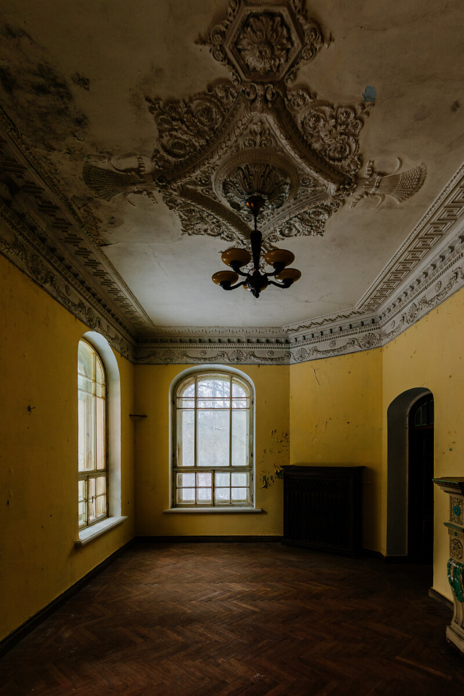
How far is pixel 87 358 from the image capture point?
5.99 m

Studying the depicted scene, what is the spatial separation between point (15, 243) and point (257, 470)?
5.69 metres

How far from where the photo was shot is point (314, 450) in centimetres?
734

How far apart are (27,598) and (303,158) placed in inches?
166

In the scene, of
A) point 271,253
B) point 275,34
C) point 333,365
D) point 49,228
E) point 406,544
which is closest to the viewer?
point 275,34

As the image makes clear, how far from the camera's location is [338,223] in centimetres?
390

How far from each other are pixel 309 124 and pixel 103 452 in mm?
5446

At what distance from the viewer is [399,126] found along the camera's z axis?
2.68 metres

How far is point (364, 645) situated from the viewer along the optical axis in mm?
3676

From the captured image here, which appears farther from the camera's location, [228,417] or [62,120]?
[228,417]

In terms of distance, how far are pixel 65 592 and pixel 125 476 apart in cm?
255

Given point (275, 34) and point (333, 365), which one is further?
point (333, 365)

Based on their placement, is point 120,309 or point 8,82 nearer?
point 8,82

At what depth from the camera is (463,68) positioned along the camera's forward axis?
226 cm

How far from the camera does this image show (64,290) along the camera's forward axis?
461 cm

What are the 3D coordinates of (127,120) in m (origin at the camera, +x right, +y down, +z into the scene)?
(-0.65, -1.41, 2.63)

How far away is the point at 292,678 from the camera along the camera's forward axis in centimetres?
320

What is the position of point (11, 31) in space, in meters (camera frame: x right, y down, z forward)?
(-1.07, -1.54, 2.06)

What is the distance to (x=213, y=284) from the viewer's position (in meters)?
5.46

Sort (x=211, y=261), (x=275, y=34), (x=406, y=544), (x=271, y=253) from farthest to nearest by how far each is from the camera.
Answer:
(x=406, y=544) > (x=211, y=261) > (x=271, y=253) > (x=275, y=34)

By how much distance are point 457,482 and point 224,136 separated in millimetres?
3304

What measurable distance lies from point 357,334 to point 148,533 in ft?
16.5

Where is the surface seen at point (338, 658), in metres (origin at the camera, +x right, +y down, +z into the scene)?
(0.87, 2.55, 3.48)
